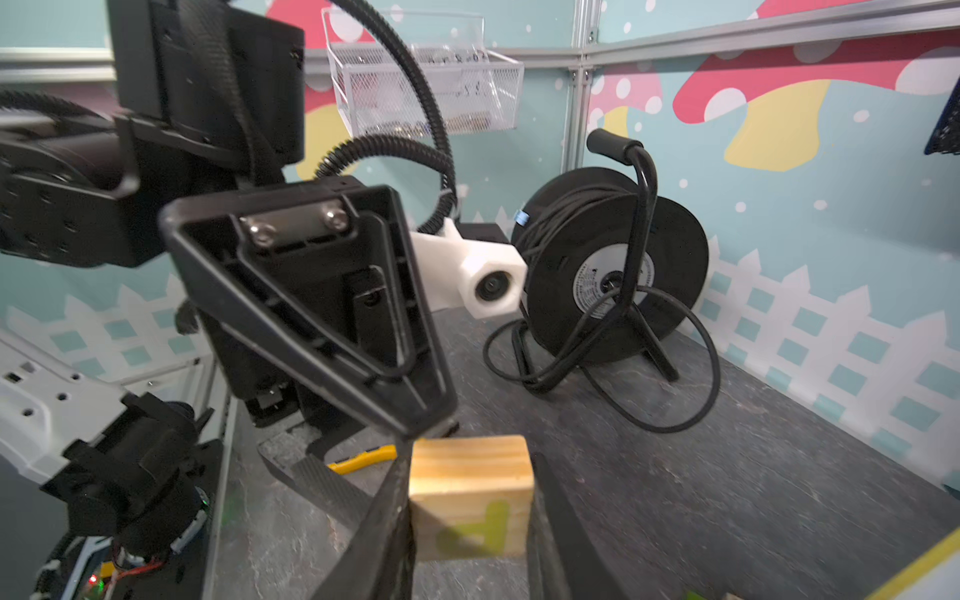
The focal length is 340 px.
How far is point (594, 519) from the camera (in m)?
0.35
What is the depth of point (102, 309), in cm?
50.0
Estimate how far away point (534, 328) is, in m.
0.45
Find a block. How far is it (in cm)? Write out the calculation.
Location: (471, 476)
Endpoints: (410, 500), (532, 494)
Size in pixels = √((532 - 410)² + (500 - 494)²) = 122 px
Actual size ≈ 2.9 cm
Depth = focal length · actual size / size in pixels = 340 · 2.9 / 122 = 8.1 cm
